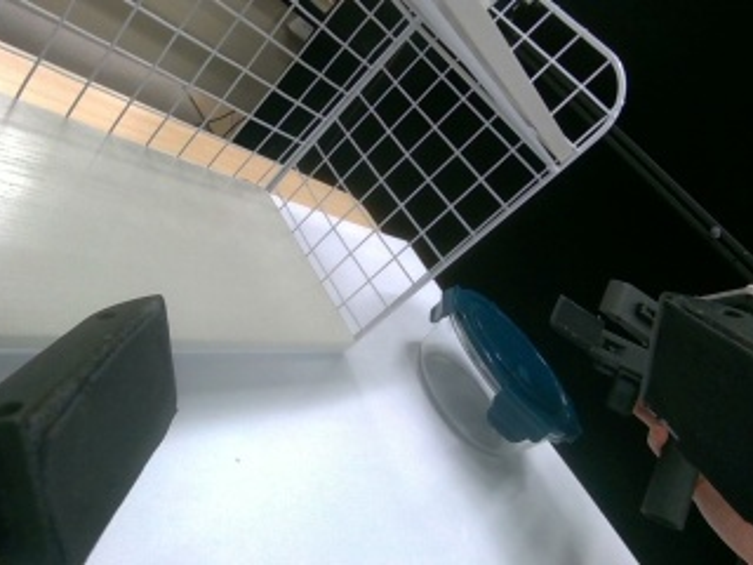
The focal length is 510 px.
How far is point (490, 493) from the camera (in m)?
0.396
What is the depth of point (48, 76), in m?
0.293
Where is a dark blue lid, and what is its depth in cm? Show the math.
Location: (532, 413)
Edges: (455, 287), (546, 439)
Apparent size = sqrt((546 - 455)^2 + (439 - 287)^2) = 177 px
Actual size ≈ 14.2 cm
Distance = focal length * actual size / apparent size = 510 * 14.2 / 177 = 40.9 cm
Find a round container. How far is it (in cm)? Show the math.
Location: (490, 382)
Edges: (433, 308), (534, 442)
Apparent size = sqrt((534 - 433)^2 + (442 - 308)^2) = 168 px
Actual size ≈ 13.2 cm
Distance = focal length * actual size / apparent size = 510 * 13.2 / 168 = 40.1 cm
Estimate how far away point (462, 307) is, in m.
0.426
